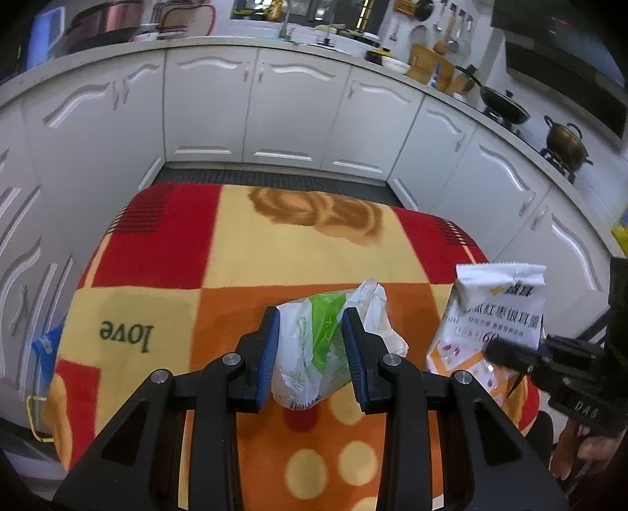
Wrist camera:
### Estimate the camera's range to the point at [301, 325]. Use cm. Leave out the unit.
12.0

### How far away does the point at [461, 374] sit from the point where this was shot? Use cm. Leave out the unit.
6.4

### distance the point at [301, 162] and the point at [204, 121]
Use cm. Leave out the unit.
59.6

